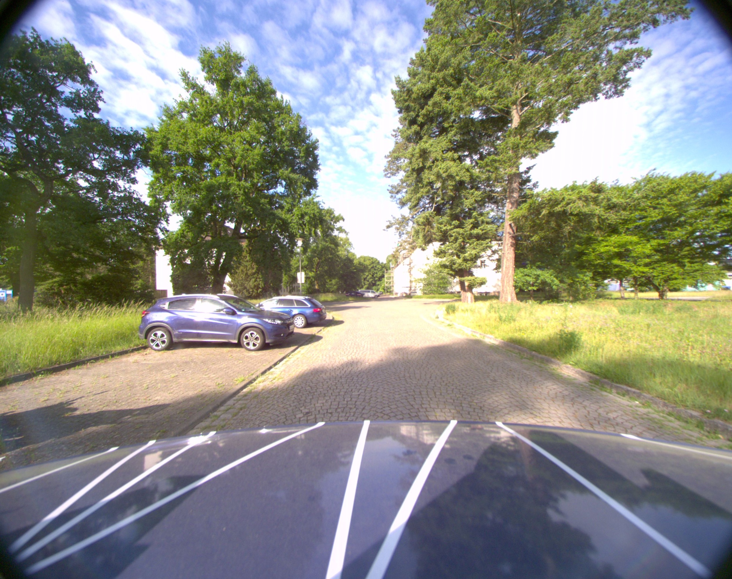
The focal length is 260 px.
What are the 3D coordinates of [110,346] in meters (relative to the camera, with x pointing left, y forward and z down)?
(7.17, 7.17, 1.51)

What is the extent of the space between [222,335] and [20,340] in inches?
167

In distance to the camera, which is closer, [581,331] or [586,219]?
[581,331]

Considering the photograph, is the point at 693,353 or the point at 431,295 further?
the point at 431,295

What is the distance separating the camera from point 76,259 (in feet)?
71.9

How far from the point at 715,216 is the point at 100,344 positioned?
112 ft

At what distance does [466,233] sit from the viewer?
17521 millimetres

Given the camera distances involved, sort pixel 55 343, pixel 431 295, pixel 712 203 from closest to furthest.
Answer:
pixel 55 343, pixel 712 203, pixel 431 295

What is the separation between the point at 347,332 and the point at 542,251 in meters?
16.6

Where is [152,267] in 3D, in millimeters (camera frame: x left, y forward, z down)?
(46989, 56284, -5450)

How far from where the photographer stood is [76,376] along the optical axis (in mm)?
5521

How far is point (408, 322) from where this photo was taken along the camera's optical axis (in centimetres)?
1400

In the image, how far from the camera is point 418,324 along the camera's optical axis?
1295cm

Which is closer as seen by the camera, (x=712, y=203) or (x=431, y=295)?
(x=712, y=203)

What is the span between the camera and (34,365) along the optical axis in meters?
5.35

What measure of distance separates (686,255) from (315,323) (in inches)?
1285

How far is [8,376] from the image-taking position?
4878mm

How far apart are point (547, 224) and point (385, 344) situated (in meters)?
13.7

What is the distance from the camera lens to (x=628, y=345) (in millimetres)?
6054

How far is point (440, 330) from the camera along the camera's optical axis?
11.2m

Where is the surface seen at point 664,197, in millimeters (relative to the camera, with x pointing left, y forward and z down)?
(-24145, 20892, -7663)

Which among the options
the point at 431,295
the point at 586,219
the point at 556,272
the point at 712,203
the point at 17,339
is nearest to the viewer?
the point at 17,339

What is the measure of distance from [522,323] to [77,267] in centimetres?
3400
